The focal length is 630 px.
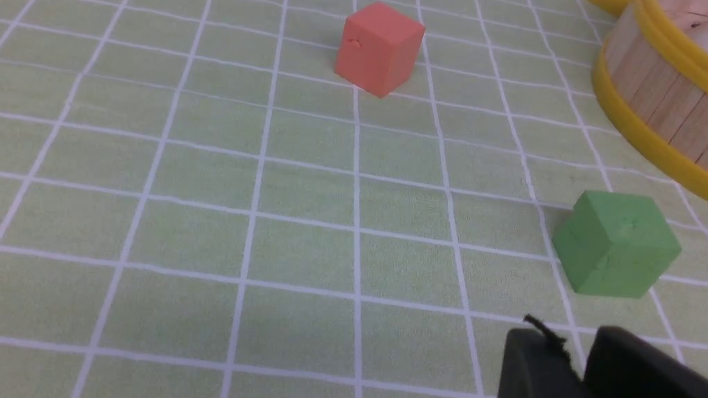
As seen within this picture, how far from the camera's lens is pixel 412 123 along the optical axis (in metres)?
0.37

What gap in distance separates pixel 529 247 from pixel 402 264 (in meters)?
0.07

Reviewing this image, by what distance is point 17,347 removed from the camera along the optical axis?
0.22m

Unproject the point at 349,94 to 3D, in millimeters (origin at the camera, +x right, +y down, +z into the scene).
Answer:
(-3, -62, 376)

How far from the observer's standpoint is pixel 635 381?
9.7 cm

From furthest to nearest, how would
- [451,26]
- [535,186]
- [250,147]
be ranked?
[451,26], [535,186], [250,147]

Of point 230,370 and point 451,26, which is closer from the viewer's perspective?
point 230,370

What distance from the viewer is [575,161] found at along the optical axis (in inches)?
15.08

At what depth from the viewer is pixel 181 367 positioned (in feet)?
0.75

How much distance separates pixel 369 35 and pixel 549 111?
13.4 cm

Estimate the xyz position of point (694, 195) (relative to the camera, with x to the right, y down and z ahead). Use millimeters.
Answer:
(203, -2, 387)

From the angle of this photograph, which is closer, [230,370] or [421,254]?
[230,370]

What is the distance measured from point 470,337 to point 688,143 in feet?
0.67

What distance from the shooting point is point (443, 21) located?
1.538 ft

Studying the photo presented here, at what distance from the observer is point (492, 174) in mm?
356

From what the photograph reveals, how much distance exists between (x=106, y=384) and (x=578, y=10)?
474mm

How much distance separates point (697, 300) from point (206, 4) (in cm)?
33.5

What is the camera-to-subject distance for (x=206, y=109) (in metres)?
0.34

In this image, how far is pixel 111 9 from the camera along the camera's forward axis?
382 millimetres

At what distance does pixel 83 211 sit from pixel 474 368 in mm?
180

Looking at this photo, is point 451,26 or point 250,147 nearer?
point 250,147

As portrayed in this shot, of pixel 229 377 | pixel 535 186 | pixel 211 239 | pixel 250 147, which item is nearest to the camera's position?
pixel 229 377

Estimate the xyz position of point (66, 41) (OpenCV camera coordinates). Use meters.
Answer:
(-0.161, -0.089, 0.350)
